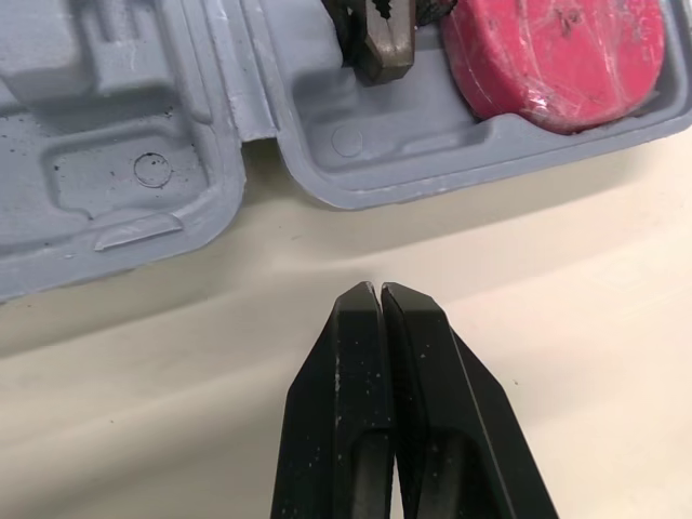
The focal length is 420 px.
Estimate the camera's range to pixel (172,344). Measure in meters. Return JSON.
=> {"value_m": 0.101}
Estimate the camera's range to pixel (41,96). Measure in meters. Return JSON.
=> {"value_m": 0.082}
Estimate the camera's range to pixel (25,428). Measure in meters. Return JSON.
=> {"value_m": 0.093}
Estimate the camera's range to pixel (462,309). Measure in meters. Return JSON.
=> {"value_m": 0.119}
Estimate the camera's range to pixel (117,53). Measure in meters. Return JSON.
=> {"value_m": 0.088}
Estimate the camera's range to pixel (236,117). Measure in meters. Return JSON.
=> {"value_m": 0.085}
